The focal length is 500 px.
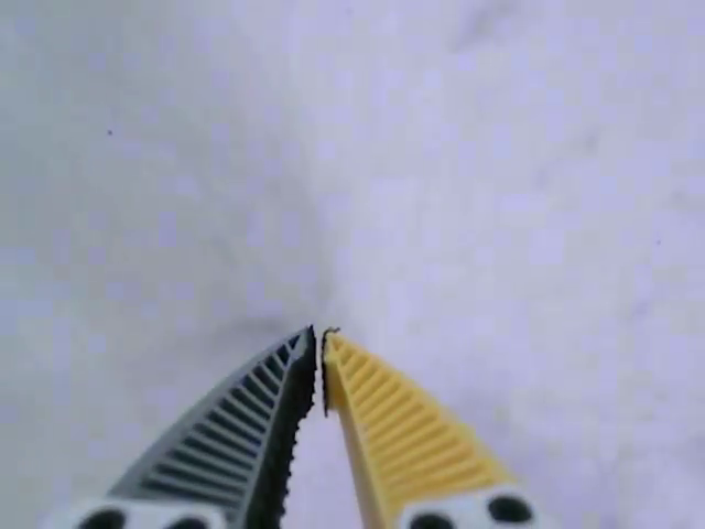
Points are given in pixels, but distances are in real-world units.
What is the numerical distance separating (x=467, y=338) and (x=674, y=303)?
0.210 ft

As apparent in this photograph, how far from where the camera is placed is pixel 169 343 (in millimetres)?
134

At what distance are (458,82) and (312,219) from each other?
0.183 ft

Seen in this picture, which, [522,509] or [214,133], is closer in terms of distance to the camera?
[522,509]

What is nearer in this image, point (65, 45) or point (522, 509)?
point (522, 509)

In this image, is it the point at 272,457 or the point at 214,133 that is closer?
the point at 272,457

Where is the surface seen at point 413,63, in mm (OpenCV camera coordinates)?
(16, -55, 137)

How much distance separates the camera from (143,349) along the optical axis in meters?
0.13

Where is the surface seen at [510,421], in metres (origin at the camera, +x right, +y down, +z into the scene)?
(0.045, 0.045, 0.145)

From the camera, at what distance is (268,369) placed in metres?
0.11

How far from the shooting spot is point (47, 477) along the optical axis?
132mm

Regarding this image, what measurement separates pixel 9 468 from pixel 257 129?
4.39 inches

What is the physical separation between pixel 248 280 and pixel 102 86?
62 mm

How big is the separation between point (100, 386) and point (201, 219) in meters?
0.05

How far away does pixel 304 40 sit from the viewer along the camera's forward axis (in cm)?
13.4

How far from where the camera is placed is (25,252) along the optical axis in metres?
0.13

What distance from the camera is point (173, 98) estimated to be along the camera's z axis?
13.1 cm

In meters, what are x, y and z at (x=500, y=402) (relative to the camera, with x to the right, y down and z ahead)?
(0.042, 0.040, 0.144)

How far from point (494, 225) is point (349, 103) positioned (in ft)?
0.17

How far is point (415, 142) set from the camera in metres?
0.14

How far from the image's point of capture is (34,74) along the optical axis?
127 mm
